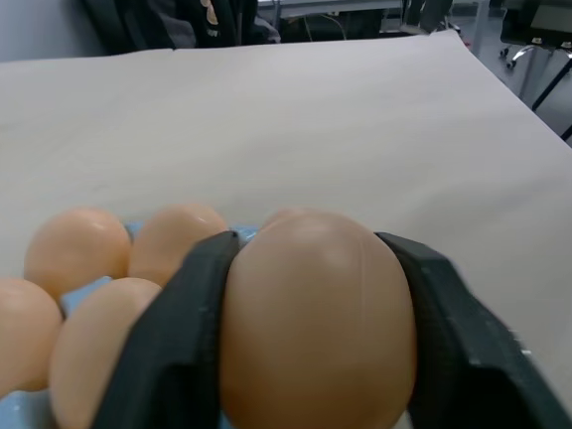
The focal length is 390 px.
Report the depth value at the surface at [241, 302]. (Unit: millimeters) I'd say 71 mm.
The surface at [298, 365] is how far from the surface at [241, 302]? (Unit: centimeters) roughly 1.5 cm
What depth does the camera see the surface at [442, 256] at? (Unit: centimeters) I'd say 8.1 cm.
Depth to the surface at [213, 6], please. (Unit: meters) Approximately 0.895 m.
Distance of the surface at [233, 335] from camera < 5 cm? no
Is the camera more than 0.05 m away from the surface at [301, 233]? yes
